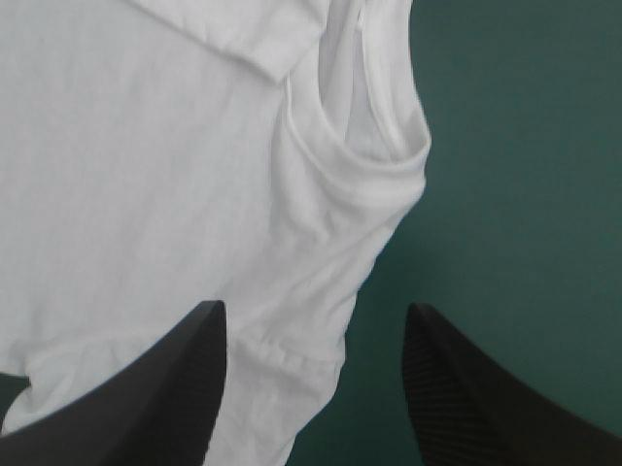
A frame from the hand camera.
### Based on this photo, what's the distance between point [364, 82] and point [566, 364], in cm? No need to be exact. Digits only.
20

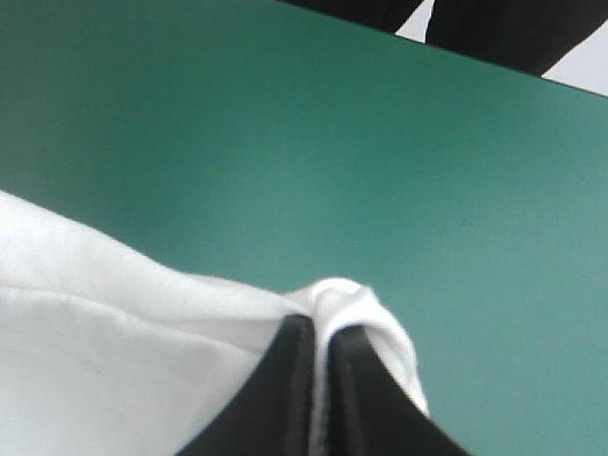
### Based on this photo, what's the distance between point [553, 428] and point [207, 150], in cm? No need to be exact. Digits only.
28

